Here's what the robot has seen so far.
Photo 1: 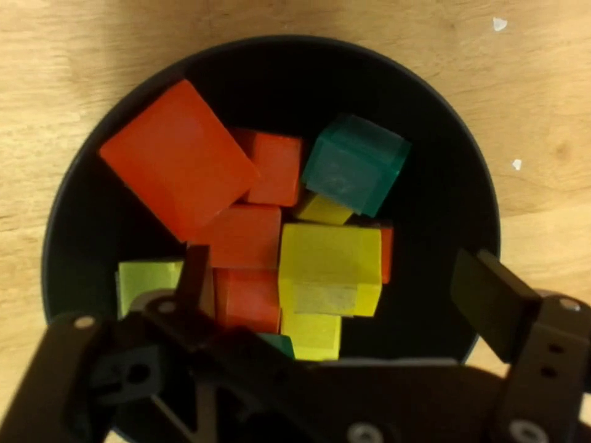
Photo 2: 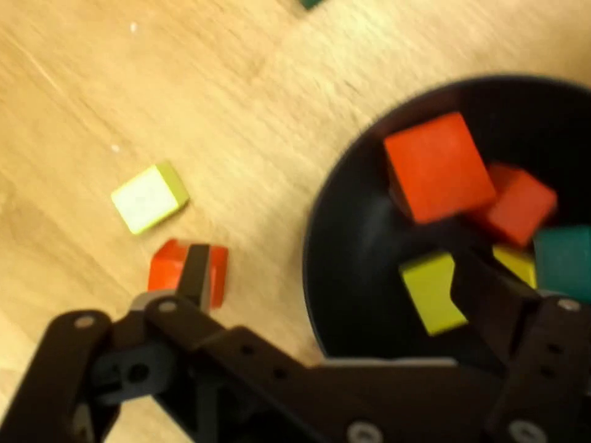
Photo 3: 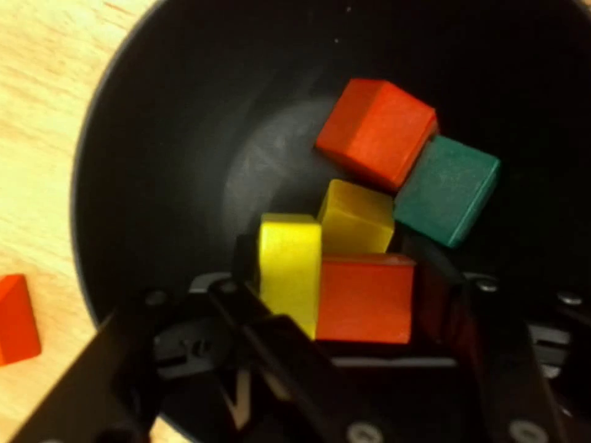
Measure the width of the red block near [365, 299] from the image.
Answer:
~31 mm.
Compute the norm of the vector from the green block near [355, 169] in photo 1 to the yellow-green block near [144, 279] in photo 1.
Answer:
~99 mm.
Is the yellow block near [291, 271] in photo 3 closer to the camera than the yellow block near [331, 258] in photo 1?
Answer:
Yes.
